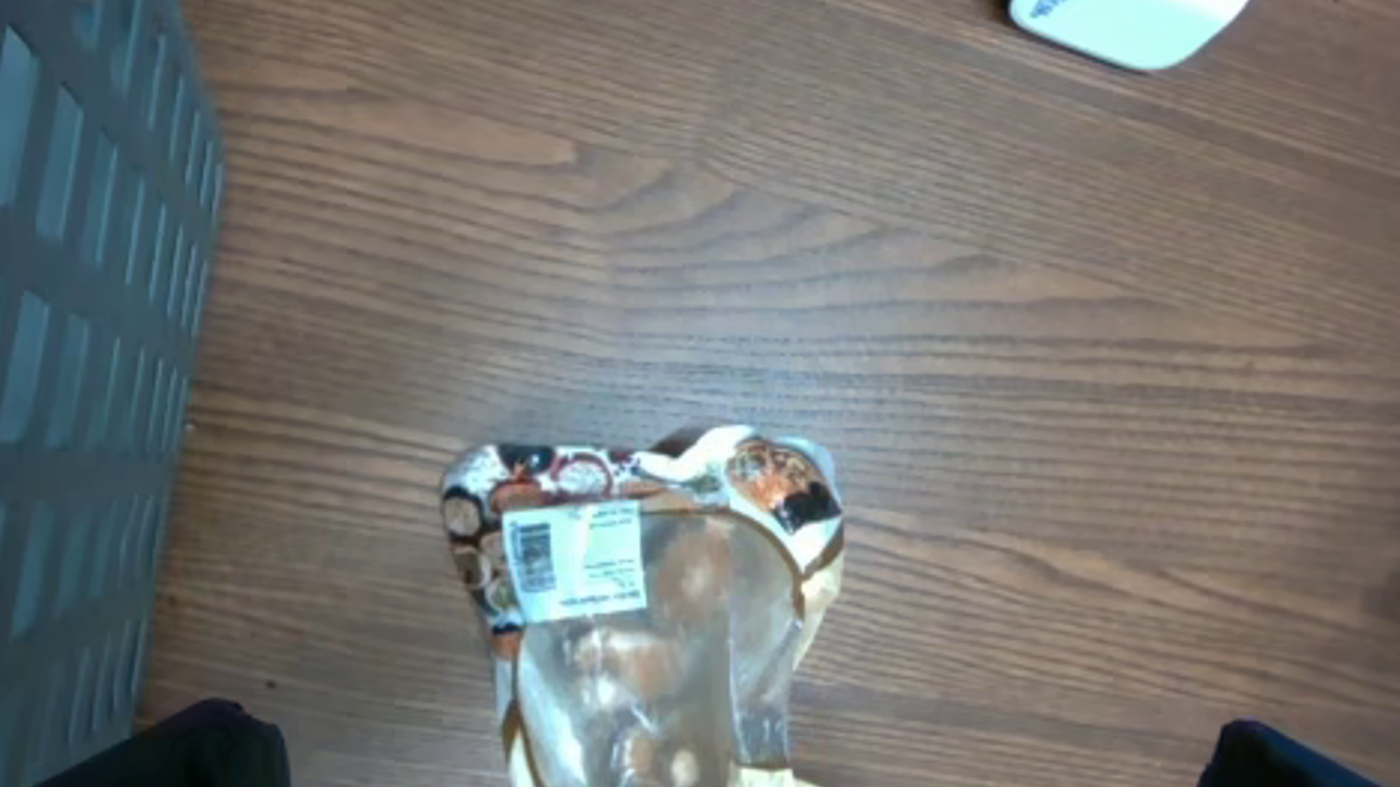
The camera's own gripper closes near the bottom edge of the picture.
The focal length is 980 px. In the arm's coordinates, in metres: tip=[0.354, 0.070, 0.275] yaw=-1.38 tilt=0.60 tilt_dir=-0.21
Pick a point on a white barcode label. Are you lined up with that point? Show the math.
White barcode label: pixel (572, 546)
Spot straight below the gripper: (542, 579)
Error right in the image ≈ 0.009 m
Error up in the image ≈ 0.011 m
Image right, in the arm's axes = (cos(yaw), sin(yaw)) = (cos(-1.38), sin(-1.38)) = (0.190, -0.982)
Image up, in the arm's axes = (-sin(yaw), cos(yaw)) = (0.982, 0.190)
Move = error right * image right + error up * image up = 0.009 * (0.190, -0.982) + 0.011 * (0.982, 0.190) = (0.013, -0.007) m
New position = tip + move = (0.354, 0.070) + (0.013, -0.007) = (0.367, 0.063) m
Distance to move = sqrt(0.013^2 + (-0.007)^2) = 0.015 m
Lined up (within 0.02 m)? 0.015 < 0.02, so yes
